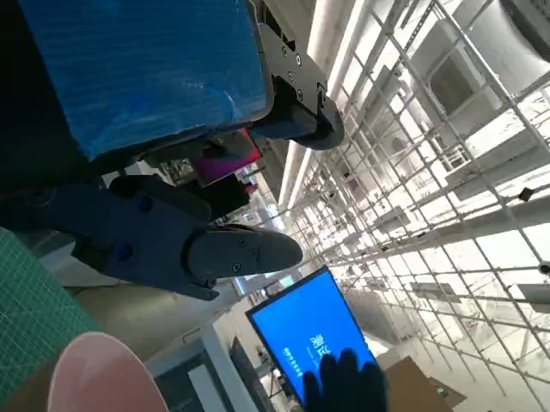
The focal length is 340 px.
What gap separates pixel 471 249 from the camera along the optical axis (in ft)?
10.878

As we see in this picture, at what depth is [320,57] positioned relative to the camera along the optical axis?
12.683 feet

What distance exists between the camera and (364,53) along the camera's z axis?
11.266 ft

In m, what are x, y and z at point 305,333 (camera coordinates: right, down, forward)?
(0.111, 0.441, 1.181)

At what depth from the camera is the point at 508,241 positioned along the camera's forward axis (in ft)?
9.201

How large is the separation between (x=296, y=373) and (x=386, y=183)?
341.5 centimetres

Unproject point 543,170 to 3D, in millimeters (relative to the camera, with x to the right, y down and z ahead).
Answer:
(1781, -250, 2204)

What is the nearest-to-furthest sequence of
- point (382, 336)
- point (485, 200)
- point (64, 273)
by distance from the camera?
point (64, 273) < point (485, 200) < point (382, 336)

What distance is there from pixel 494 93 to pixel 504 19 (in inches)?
17.27

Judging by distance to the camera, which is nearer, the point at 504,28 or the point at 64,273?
the point at 64,273

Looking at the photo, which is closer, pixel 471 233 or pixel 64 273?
pixel 64 273

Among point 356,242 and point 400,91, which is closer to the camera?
point 400,91

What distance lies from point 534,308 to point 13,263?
361.0 cm

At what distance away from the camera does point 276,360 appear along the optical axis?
116.5cm

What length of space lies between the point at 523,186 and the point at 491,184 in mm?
199

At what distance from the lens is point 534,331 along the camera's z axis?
2.943 meters

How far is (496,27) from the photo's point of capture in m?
2.054

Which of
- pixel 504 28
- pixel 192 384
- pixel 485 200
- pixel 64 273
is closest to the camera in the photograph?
pixel 192 384

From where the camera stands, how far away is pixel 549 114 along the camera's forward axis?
2026 mm

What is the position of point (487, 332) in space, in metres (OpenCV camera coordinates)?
(2.304, 1.344, 3.596)

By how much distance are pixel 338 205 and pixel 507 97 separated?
3391mm

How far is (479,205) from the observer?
113.52 inches

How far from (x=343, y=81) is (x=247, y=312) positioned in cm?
357.7
